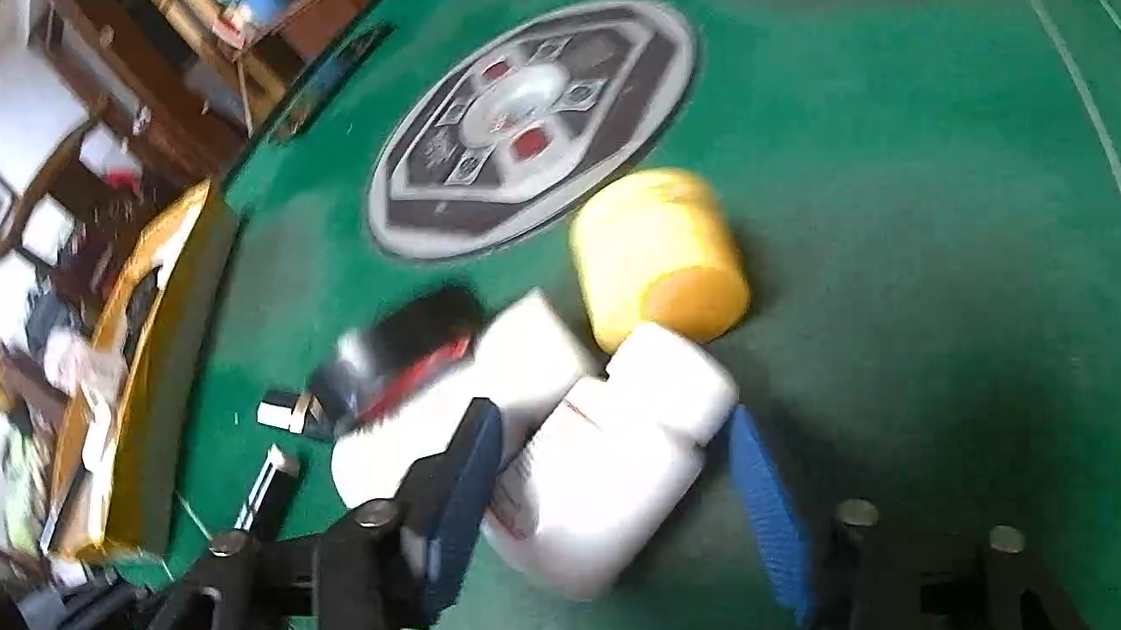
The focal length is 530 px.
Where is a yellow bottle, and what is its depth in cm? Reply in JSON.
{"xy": [663, 257], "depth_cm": 12.1}
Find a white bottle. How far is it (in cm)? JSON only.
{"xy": [611, 466], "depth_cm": 10.3}
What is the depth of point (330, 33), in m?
1.393
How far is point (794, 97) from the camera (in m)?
0.185
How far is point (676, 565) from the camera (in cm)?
11.3
